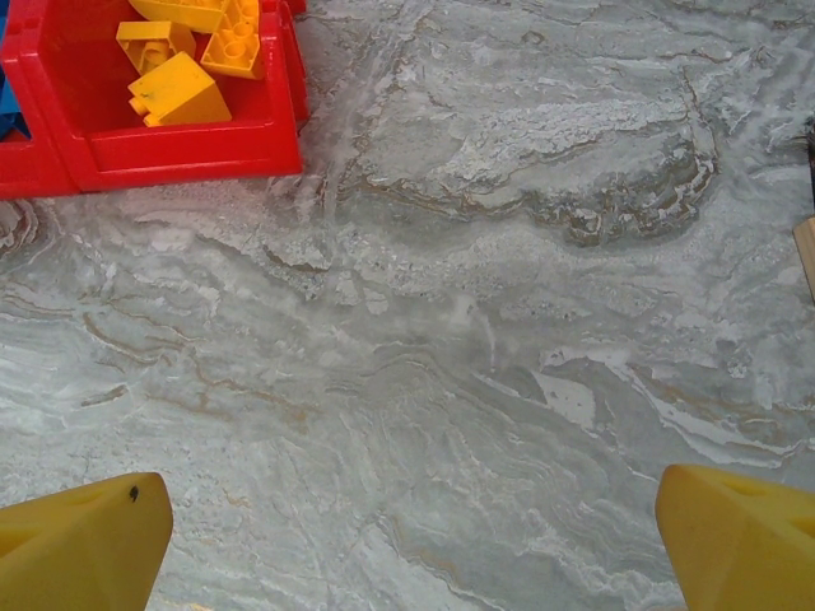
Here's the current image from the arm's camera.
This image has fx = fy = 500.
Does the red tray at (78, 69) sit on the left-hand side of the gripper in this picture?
yes
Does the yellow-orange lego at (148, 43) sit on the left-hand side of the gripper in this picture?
yes
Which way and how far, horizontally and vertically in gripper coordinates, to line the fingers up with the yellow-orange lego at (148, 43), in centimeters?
Move 15.5 centimeters to the left and 8.8 centimeters up.
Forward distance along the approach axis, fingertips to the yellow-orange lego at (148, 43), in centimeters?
The yellow-orange lego at (148, 43): 26.1 centimeters.
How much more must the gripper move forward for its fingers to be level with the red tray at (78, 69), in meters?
0.214 meters ahead.
